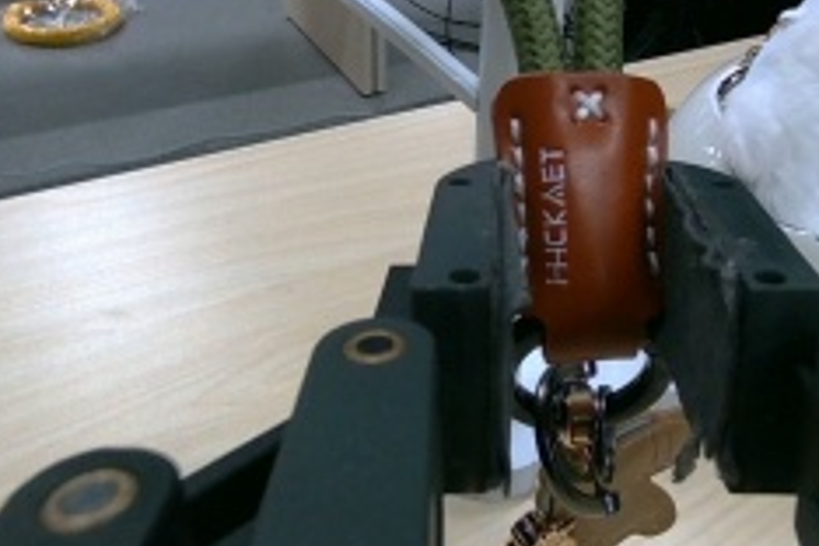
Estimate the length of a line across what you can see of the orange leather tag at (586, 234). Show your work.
Real size ≈ 3.6 cm
Endpoints: (576, 75), (594, 358)
Size in pixels = √((594 - 576)² + (358 - 75)²) = 284 px
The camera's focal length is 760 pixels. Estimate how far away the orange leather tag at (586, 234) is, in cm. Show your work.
Distance = focal length × real size / size in pixels = 760 × 3.6 / 284 = 9.6 cm
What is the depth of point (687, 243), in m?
0.09
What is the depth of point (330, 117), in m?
1.74
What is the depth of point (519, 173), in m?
0.10
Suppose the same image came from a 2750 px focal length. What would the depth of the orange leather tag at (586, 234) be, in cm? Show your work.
Distance = focal length × real size / size in pixels = 2750 × 3.6 / 284 = 34.9 cm
